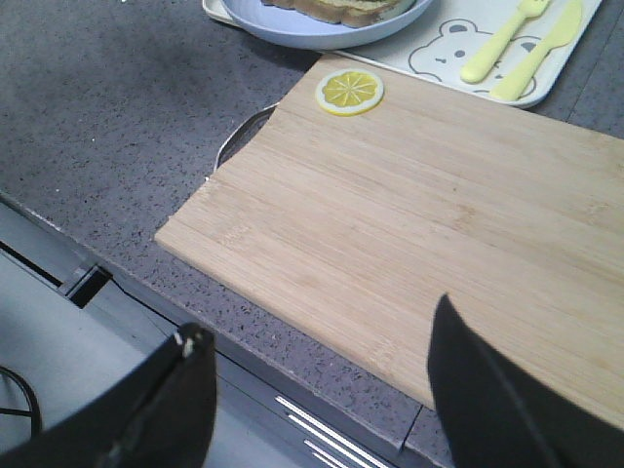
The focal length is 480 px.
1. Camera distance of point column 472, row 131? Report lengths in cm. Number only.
37.3
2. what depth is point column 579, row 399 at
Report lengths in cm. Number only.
25.6
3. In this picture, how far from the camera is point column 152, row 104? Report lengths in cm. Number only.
46.3
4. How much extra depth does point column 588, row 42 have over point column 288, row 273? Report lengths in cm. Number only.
12.1
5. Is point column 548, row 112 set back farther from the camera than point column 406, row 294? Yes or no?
yes
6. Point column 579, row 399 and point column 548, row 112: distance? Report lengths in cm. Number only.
23.8
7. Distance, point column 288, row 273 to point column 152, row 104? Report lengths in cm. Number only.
24.6
